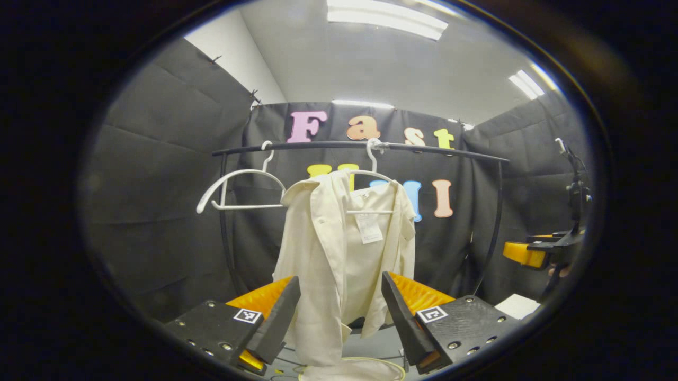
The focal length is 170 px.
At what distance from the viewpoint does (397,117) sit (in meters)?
1.188

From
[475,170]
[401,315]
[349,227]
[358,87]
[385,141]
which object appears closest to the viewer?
[401,315]

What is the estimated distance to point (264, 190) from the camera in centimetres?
103.2

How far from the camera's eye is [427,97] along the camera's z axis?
2.221 metres

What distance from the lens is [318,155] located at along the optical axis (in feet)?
3.816

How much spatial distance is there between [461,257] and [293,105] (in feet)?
6.370

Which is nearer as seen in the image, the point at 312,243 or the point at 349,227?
the point at 312,243

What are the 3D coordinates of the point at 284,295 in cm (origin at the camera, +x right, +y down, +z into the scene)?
(-4.4, 9.4, 10.9)

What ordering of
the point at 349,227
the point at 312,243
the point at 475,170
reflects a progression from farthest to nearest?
the point at 475,170 > the point at 349,227 > the point at 312,243

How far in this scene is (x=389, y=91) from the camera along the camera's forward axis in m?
2.376

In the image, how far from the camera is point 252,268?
963mm

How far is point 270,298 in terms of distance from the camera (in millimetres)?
101

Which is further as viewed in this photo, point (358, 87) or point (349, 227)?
point (358, 87)

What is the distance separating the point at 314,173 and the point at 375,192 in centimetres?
73.1

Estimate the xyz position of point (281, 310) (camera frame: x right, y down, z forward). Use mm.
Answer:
(-42, 98, 90)

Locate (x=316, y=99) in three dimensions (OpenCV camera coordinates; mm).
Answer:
(-447, -2173, 2938)

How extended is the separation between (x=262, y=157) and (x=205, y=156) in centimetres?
44.3

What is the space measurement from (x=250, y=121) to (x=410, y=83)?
2.487 meters

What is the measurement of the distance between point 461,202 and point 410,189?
389mm

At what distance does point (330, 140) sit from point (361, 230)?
3.171ft

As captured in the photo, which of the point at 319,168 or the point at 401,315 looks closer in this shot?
the point at 401,315

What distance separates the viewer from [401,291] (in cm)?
10.9

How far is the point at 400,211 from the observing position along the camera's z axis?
1.498ft
